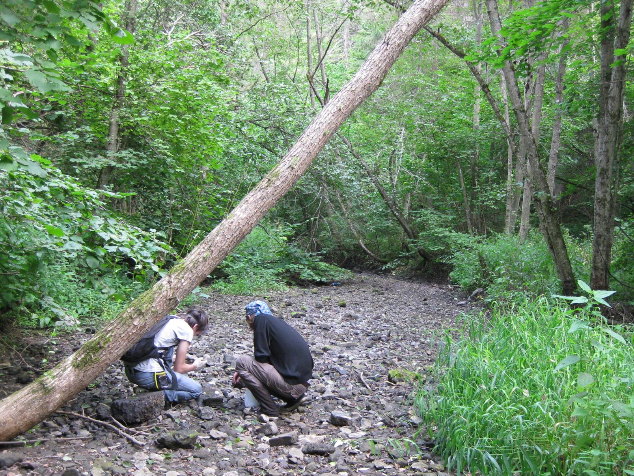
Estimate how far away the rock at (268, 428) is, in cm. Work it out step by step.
Edges: (256, 430), (278, 430)
True size ≈ 20.1 cm
Apparent size = 278 - 256 = 22 px
Focal length ≈ 480 px
Distance = focal length · true size / apparent size = 480 · 20.1 / 22 = 438.5 cm
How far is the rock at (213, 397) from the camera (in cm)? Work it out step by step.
Edges: (199, 398), (224, 398)
True size ≈ 25.5 cm
Apparent size = 224 - 199 = 25 px
Distance = focal length · true size / apparent size = 480 · 25.5 / 25 = 489.6 cm
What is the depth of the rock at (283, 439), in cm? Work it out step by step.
Edges: (268, 442), (298, 435)
True size ≈ 25.6 cm
Apparent size = √((298 - 268)² + (442 - 435)²) = 31 px
Distance = focal length · true size / apparent size = 480 · 25.6 / 31 = 396.4 cm
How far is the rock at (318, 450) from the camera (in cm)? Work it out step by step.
Edges: (301, 449), (335, 449)
True size ≈ 27.9 cm
Apparent size = 335 - 301 = 34 px
Distance = focal length · true size / apparent size = 480 · 27.9 / 34 = 393.9 cm
